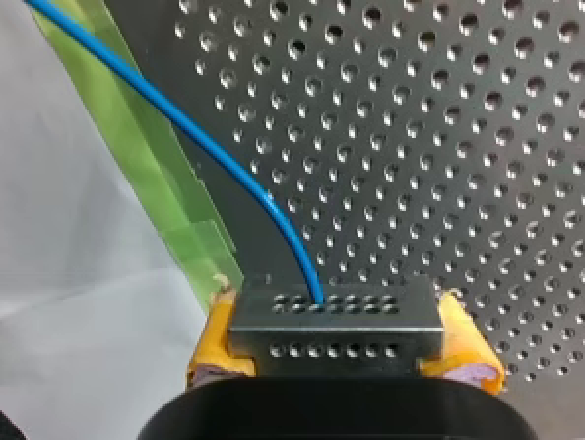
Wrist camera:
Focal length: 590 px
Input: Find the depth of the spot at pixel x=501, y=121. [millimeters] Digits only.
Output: 295
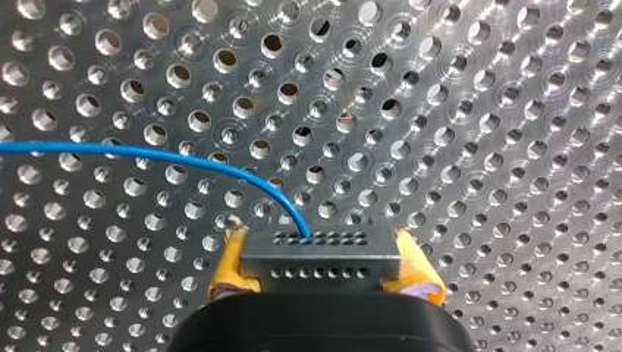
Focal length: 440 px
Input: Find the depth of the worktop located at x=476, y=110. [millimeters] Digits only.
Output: 194
